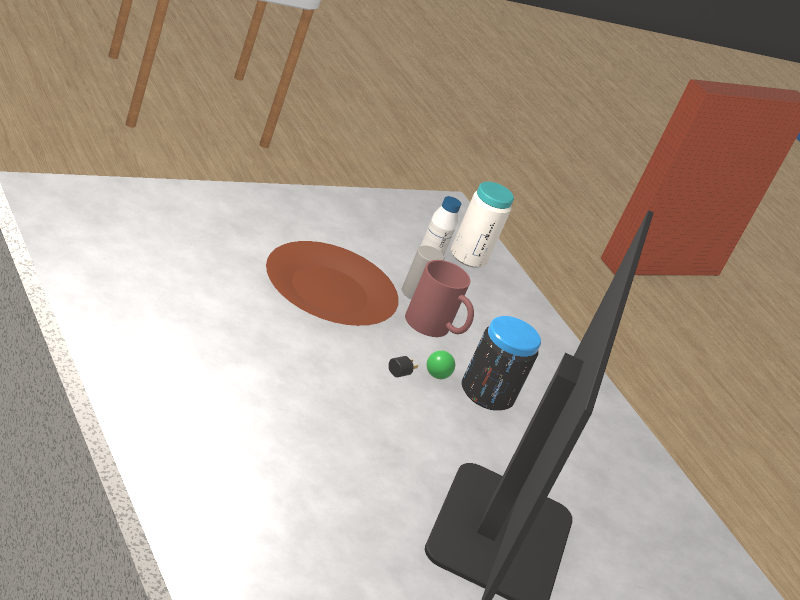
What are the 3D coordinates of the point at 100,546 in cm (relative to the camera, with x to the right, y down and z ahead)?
(-26.9, 22.1, 127.3)

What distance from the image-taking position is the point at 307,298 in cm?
215.1

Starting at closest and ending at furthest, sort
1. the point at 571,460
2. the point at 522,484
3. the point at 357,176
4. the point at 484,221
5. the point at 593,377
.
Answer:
the point at 593,377 < the point at 522,484 < the point at 571,460 < the point at 484,221 < the point at 357,176

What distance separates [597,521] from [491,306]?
19.07 inches

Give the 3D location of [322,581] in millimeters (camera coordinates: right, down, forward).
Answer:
(-92, 335, 1685)

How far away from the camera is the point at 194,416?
72.79 inches

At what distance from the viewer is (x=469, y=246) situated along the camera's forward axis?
7.787 ft

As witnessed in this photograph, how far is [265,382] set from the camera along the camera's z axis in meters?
1.96

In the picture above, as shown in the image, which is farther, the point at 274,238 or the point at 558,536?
the point at 274,238

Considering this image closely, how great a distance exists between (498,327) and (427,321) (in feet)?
0.53

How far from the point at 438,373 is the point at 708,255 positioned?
89.31 inches

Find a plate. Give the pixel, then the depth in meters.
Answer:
(332,283), 2.208 meters

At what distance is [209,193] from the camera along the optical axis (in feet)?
7.57

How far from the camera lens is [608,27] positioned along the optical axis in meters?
5.72

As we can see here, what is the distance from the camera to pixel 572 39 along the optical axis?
5.47 meters

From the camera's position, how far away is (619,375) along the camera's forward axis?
3.62 meters

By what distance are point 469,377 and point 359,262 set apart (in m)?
0.30

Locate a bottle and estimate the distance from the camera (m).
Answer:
[442,225], 2.335 m

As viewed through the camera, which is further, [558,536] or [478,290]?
[478,290]
